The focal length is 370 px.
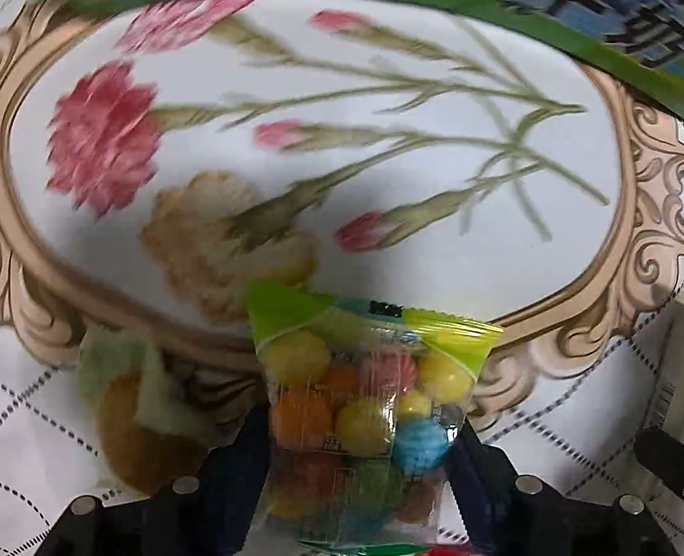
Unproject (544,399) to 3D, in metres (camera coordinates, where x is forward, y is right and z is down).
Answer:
(0.103, 0.067, 0.039)

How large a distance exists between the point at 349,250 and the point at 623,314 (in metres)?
0.104

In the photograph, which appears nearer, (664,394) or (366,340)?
(366,340)

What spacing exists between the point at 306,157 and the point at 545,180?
0.072 meters

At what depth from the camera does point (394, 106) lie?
0.303ft

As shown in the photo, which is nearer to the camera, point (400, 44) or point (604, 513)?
point (604, 513)

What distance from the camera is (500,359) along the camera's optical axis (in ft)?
0.329

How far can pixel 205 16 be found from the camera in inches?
3.28

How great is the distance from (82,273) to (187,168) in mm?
43

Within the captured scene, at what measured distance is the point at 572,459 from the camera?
0.349ft

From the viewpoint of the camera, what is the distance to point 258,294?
3.47 inches

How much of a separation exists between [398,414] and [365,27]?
0.107 m

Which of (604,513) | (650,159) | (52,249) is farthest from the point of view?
(650,159)

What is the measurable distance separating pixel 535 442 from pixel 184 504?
0.109 m

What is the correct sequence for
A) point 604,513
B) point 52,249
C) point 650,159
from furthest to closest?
point 650,159 → point 52,249 → point 604,513

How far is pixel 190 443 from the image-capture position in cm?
9.3

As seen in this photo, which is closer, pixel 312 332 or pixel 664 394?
pixel 312 332

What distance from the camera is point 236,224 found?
9.1 centimetres

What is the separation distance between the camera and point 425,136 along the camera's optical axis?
94mm

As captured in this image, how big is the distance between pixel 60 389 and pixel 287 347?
0.083 m

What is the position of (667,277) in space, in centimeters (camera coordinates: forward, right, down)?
(10.9, 13.6, -0.5)

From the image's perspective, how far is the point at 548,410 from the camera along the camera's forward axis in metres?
0.104

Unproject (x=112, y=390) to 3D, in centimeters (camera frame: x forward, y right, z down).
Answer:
(9.0, -6.8, 3.1)
